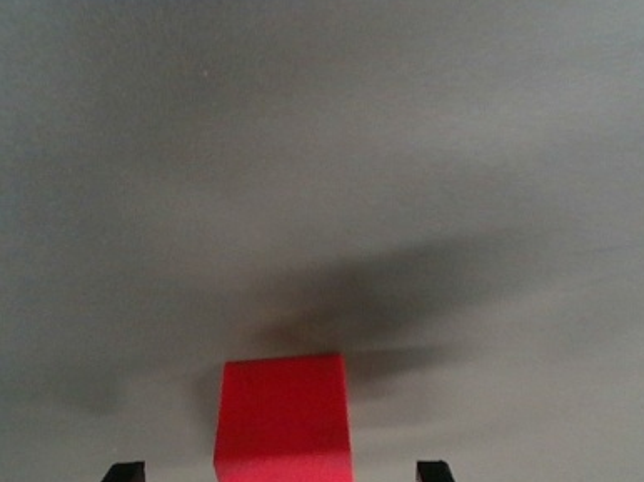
**Work out how far point (206, 204) is from the camera's viewpoint.**
Point (206, 204) sits about 15.8 cm away.

**please estimate depth for point (588, 296)**
Around 17.9 cm.

**Estimate, in the real 3D scene, the distance from point (588, 296) to point (206, 204).**
roughly 10.8 cm

**How far does point (359, 257) lie from the point of view of this shot?**
It's roughly 16.9 cm from the lens.

**i need the depth for point (599, 249)**
The camera is 17.0 cm from point (599, 249).

